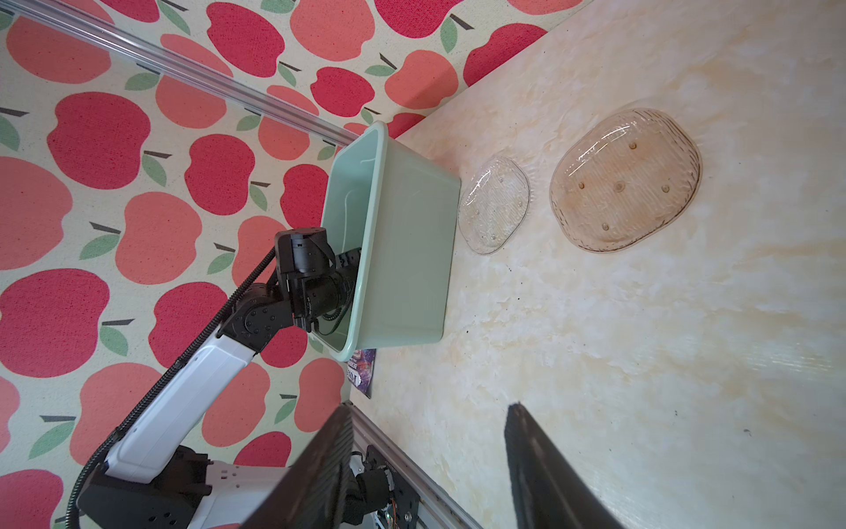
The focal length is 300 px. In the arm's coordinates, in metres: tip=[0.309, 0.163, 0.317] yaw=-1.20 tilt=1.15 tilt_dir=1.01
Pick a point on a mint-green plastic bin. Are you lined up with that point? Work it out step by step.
Mint-green plastic bin: at (392, 197)
Where the gripper would land if it went straight down: (693, 385)
Error right in the image: about -0.275 m
Error up in the image: about 0.256 m
Image right, in the arm's axes = (cos(yaw), sin(yaw)) = (cos(-1.20), sin(-1.20)) = (0.362, -0.932)
Image up, in the arm's axes = (-sin(yaw), cos(yaw)) = (0.932, 0.362)
Move = error right * image right + error up * image up = -0.275 * (0.362, -0.932) + 0.256 * (0.932, 0.362) = (0.139, 0.349) m
Target = tip + move = (0.309, 0.163) + (0.139, 0.349) = (0.448, 0.512) m
Length of the move = sqrt(0.139^2 + 0.349^2) = 0.376 m
Lined up (within 0.02 m)? 0.376 >= 0.02, so no
